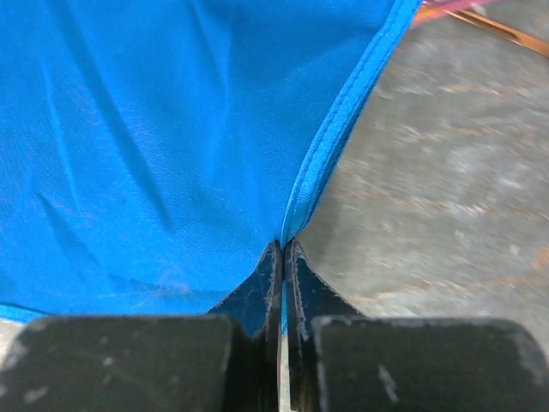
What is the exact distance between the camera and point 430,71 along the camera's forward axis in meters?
0.177

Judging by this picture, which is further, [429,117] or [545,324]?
[545,324]

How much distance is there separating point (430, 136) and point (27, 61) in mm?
202

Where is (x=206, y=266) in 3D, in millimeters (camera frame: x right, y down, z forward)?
(-38, 34, 208)

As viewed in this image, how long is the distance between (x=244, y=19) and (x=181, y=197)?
0.092 meters

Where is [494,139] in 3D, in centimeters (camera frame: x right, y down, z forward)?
(11.2, -3.4, 18.4)

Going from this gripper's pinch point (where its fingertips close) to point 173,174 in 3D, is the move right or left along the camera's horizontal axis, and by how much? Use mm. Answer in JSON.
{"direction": "left", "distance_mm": 56}

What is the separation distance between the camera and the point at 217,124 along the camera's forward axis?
7.23 inches

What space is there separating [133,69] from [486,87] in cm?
17.2

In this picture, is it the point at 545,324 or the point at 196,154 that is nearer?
the point at 196,154

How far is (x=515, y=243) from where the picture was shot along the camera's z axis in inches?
7.84

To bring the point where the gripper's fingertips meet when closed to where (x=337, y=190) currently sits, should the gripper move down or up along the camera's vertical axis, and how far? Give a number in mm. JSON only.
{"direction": "up", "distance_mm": 25}

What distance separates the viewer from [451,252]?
20.2 centimetres

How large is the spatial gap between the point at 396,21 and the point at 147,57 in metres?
0.116

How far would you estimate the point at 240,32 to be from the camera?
171 mm

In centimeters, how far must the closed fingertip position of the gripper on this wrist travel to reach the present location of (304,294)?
6.0

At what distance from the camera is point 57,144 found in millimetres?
194

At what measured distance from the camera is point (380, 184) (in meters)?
0.193

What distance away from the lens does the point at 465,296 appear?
0.210 meters

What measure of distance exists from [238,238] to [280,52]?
0.095m

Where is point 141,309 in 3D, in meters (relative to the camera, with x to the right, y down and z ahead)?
(-0.077, 0.060, 0.217)

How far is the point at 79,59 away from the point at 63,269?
4.52 inches

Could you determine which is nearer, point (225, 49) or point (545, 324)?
point (225, 49)

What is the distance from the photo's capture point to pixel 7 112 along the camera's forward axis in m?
0.191

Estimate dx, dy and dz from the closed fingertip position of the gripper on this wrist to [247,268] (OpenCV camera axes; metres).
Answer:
(-0.019, 0.017, 0.056)
